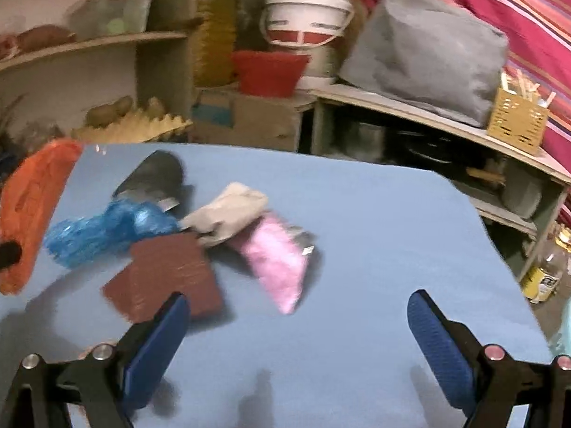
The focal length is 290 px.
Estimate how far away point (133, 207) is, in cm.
25.1
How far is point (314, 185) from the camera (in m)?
0.39
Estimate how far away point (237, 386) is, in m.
0.16
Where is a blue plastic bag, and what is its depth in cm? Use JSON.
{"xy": [75, 242], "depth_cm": 21.7}
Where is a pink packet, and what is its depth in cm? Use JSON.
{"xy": [276, 250], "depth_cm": 22.3}
